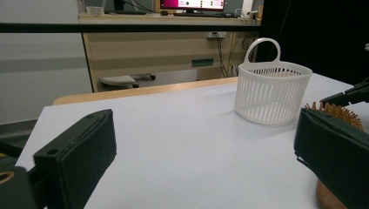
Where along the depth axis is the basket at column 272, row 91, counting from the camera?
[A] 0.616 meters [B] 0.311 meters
B
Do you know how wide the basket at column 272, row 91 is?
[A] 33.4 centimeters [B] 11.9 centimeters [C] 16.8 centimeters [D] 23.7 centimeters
B
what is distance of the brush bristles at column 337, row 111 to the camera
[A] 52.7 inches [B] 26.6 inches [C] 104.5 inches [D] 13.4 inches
D
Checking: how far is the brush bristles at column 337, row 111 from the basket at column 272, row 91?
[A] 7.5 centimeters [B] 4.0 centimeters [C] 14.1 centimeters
C
